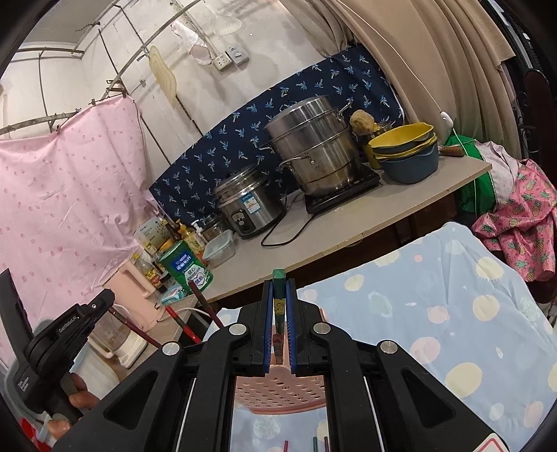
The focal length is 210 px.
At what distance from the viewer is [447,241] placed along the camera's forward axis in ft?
1.155

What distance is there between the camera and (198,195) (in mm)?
1160

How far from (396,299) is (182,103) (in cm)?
133.7

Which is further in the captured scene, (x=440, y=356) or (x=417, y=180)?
(x=417, y=180)

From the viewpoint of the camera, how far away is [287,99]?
2.870 feet

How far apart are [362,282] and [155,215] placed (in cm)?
124.0

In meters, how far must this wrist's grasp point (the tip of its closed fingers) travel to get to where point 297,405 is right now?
0.234

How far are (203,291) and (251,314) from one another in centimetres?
71.7

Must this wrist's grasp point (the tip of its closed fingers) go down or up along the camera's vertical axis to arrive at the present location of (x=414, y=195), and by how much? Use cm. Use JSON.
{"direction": "up", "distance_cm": 14.5}

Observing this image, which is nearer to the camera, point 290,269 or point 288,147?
point 290,269

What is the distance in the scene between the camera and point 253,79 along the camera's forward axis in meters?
0.927

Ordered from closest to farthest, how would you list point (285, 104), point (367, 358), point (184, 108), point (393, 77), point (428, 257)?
1. point (367, 358)
2. point (428, 257)
3. point (393, 77)
4. point (285, 104)
5. point (184, 108)

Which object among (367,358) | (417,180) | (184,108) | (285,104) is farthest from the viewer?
(184,108)

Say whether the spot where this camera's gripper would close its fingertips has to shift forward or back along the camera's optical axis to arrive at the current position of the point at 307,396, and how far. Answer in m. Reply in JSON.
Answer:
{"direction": "forward", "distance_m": 0.093}

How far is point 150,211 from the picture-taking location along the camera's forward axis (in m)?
1.147

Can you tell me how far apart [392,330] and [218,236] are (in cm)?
85.2

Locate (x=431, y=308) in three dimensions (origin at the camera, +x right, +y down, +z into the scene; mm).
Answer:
(245, 120, 270)

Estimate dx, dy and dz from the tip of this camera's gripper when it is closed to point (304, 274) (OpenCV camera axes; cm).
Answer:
(7.1, 8.2, 49.9)

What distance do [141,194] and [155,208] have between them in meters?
0.156

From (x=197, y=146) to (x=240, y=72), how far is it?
477mm

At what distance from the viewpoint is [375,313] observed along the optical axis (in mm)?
331

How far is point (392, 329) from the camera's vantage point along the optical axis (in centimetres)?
28.5

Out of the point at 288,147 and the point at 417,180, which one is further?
the point at 288,147

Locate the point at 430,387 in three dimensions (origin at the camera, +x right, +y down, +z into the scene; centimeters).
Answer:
(4.5, 4.6, 4.0)

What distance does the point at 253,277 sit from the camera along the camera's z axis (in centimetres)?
62.9

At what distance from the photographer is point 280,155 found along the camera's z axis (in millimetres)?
728

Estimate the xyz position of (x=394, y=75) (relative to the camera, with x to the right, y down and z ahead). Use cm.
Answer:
(50.0, -69.1, 65.1)
